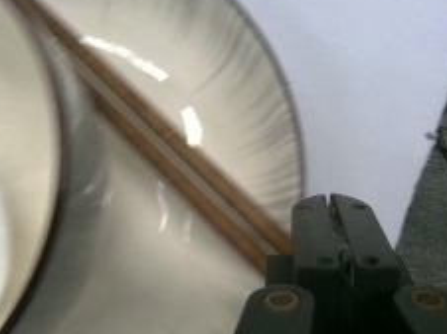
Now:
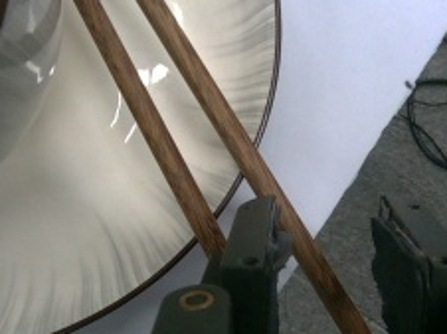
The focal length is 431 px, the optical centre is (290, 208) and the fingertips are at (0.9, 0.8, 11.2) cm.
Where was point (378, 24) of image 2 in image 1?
[387, 88]
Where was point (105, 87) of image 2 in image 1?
[154, 201]
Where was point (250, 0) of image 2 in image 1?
[263, 103]
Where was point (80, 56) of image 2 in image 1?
[126, 173]
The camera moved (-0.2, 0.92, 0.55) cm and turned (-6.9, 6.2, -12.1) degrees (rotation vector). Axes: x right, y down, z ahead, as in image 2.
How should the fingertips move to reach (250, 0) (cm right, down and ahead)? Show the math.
Match in image 1: (263, 103)
Lens distortion: small
Corrected for the turn = (263, 103) rotated by (6.9, -6.2, 12.1) degrees = (244, 36)
Parallax in y = 36 − 0 = 36 px
Pixels from centre = 36 − 208 = -172 px
Depth = (focal length × move down − pixels from centre × move ahead) ÷ parallax = (431 × 0.92 − (-172) × 0.55) ÷ 36 = (396.52 − (-94.6)) ÷ 36 = 491.12 ÷ 36 = 13.6 cm
Right of the camera = (x − centre x) × depth ÷ focal length = (250 − 290) × 13.6 ÷ 431 = -1.3 cm
Down from the camera = (y − centre y) × depth ÷ focal length = (0 − 208) × 13.6 ÷ 431 = -6.6 cm
From the fingertips = (right, down, depth) − fingertips = (-1.3, -6.6, 13.6) − (0.9, 0.8, 11.2) = (-2.2, -7.4, 2.4) cm
Would closing now pinch that exact spot? no
